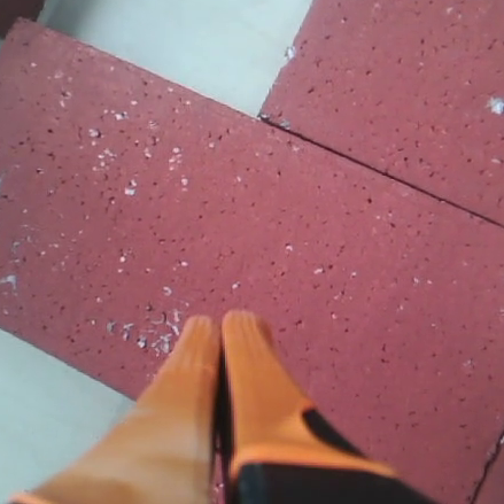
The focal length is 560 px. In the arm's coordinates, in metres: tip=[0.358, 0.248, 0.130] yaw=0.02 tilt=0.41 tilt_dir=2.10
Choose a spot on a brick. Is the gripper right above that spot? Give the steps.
Brick: pixel (111, 204)
Going straight down, the gripper lands at: (273, 289)
Error right in the picture ≈ -0.065 m
Error up in the picture ≈ 0.031 m
Picture right, in the arm's axes = (cos(yaw), sin(yaw)) = (cos(0.02), sin(0.02)) = (1.000, 0.020)
Picture up, in the arm's axes = (-sin(yaw), cos(yaw)) = (-0.020, 1.000)
Move = error right × picture right + error up × picture up = -0.065 × (1.000, 0.020) + 0.031 × (-0.020, 1.000) = (-0.066, 0.030) m
Goal = tip + move = (0.358, 0.248) + (-0.066, 0.030) = (0.292, 0.278) m
Length of the move = √((-0.066)² + 0.030²) = 0.072 m
Lined up (within 0.02 m)? 0.072 ≥ 0.02, so no
